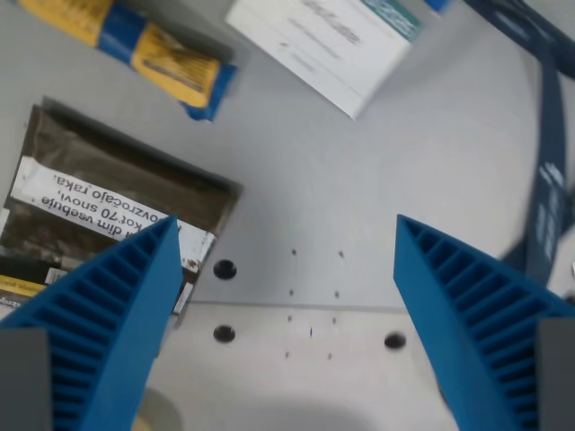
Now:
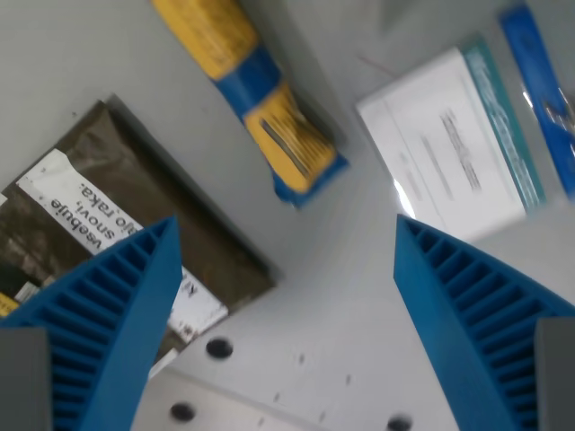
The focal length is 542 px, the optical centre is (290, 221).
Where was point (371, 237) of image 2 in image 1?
[294, 124]
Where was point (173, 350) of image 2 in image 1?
[188, 284]
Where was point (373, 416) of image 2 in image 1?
[377, 278]
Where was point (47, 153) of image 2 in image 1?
[19, 162]
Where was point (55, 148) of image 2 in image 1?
[22, 156]
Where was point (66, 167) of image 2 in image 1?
[37, 167]
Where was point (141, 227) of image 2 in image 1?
[113, 192]
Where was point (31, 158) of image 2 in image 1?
[12, 172]
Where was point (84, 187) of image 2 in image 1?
[57, 177]
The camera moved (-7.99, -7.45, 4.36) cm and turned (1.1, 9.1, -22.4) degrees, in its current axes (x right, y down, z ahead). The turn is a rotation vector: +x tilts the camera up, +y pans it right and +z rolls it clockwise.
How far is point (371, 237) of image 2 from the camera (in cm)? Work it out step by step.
Match in image 1: (294, 124)
Lens distortion: small
With the camera's turn undone = (294, 124) rotated by (-1.1, -9.1, 22.4) degrees = (245, 126)
Disparity in x = 245 - 371 = -126 px
Pixels from centre = 245 - 290 = -45 px
Depth = (focal length * move right - pixels from centre * move ahead) / disparity = (542 * (-7.99) - (-45) * 4.36) / (-126) = (-4330.58 - (-196.2)) / (-126) = -4134.38 / (-126) = 32.8 cm
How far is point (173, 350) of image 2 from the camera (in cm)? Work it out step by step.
Match in image 1: (188, 284)
Lens distortion: small
With the camera's turn undone = (188, 284) rotated by (-1.1, -9.1, 22.4) degrees = (78, 235)
Disparity in y = 235 - 350 = -115 px
Pixels from centre = 235 - 221 = 14 px
Depth = (focal length * move down - pixels from centre * move ahead) / disparity = (542 * (-7.45) - 14 * 4.36) / (-115) = (-4037.9 - 61.04) / (-115) = -4098.94 / (-115) = 35.6 cm
